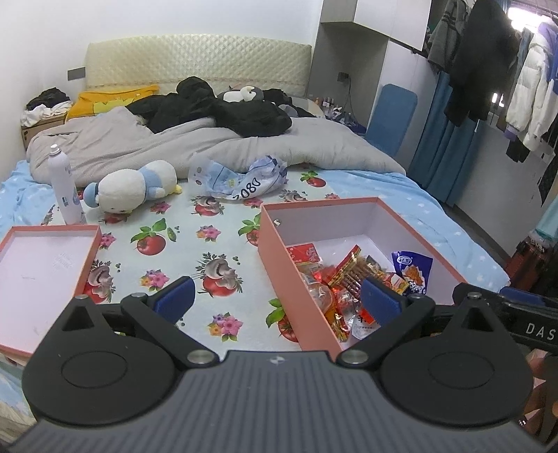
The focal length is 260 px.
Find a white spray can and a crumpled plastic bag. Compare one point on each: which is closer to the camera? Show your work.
White spray can: pixel (65, 186), depth ~ 43.4 cm
Crumpled plastic bag: pixel (241, 179), depth ~ 76.4 cm
Comparison: 43.4 < 76.4
Answer: white spray can
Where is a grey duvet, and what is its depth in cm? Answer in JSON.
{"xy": [174, 143], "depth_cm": 76.6}
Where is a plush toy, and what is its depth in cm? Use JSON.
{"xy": [134, 186], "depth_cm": 56.2}
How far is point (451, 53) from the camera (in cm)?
108.9
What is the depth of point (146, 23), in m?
1.370
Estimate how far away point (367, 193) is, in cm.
88.3
